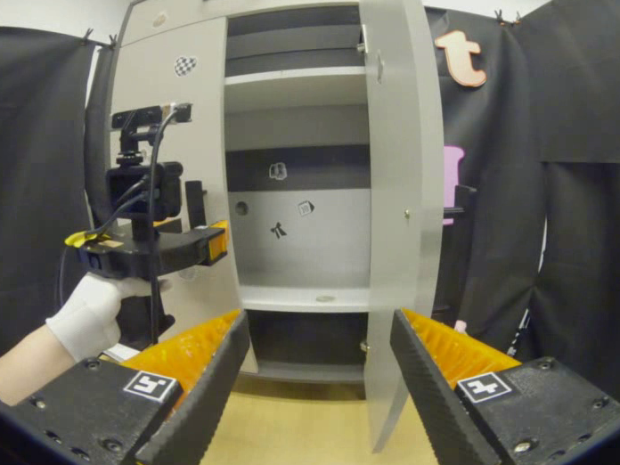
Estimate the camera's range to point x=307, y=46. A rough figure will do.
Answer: About 0.55 meters.
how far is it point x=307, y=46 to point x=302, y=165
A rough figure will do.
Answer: ~0.37 meters
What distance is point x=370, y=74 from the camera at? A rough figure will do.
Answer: Around 0.33 meters.
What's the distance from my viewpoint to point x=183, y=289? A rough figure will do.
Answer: Looks like 0.52 meters.
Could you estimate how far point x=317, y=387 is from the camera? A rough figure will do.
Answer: About 0.73 meters.
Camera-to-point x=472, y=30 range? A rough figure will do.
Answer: I'd say 0.74 meters.
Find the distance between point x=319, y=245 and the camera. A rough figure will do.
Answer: 0.84 meters.
